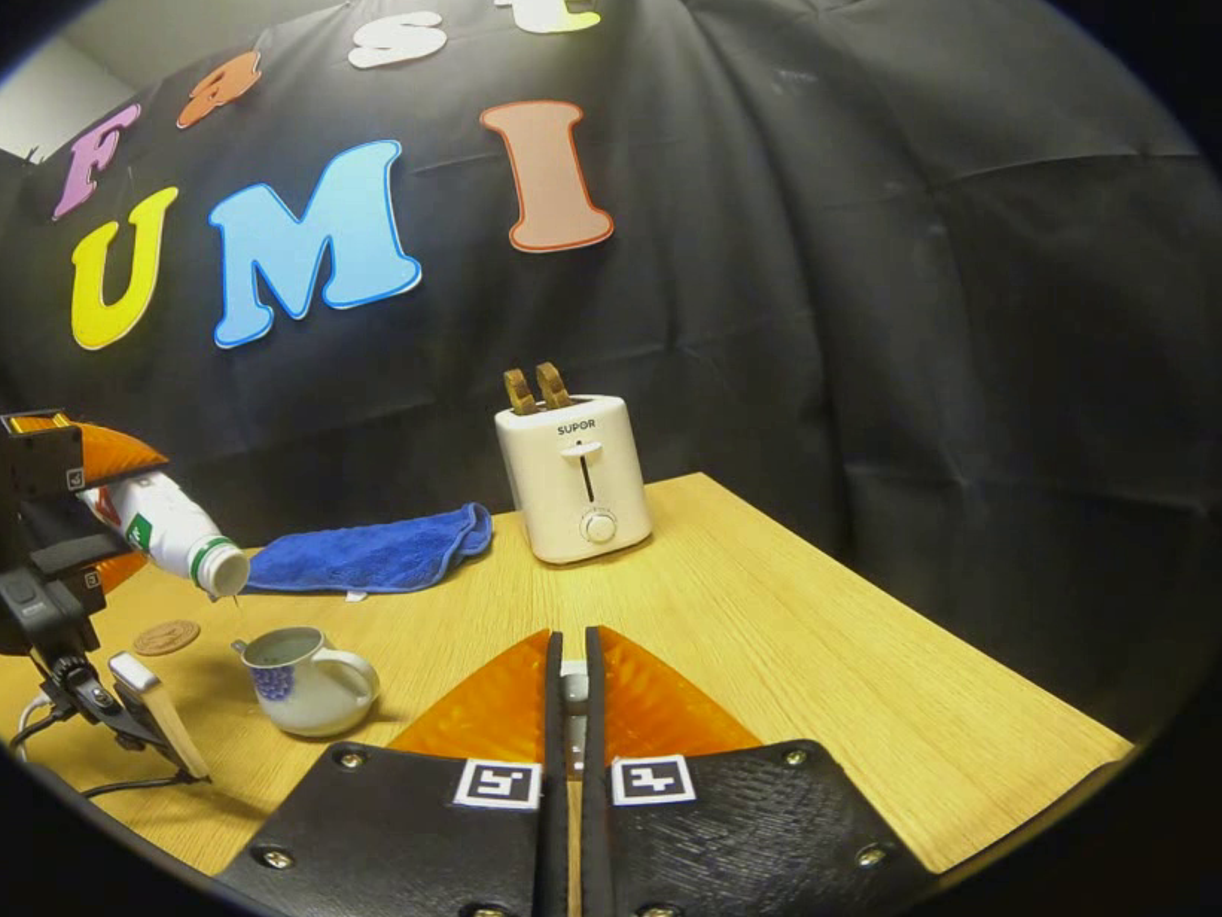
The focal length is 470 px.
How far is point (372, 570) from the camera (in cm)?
45.4
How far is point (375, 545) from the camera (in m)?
0.503
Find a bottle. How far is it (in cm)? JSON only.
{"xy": [170, 545], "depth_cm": 19.4}
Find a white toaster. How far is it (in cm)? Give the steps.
Position in the image: (573, 466)
Endpoints: (512, 491), (639, 462)
Span in pixels = √((639 - 512)² + (491 - 462)²) = 130 px
Actual span ≈ 12.7 cm
Distance = focal length · actual span / span in pixels = 470 · 12.7 / 130 = 45.9 cm
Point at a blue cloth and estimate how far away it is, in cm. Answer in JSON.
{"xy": [395, 556], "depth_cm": 47.5}
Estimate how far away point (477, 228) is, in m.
0.645
